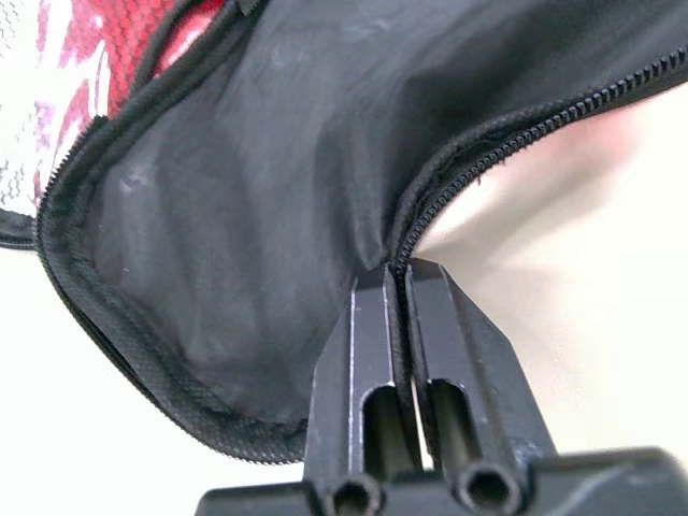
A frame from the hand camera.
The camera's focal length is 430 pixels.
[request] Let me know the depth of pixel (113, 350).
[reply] 11.4 centimeters
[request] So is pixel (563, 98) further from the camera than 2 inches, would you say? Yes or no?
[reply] yes
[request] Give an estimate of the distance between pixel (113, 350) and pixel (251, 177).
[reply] 6.1 centimeters
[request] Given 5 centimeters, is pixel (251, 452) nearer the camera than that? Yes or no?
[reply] no
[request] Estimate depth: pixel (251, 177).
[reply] 12.1 centimeters
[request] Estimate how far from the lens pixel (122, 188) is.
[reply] 13.3 centimeters
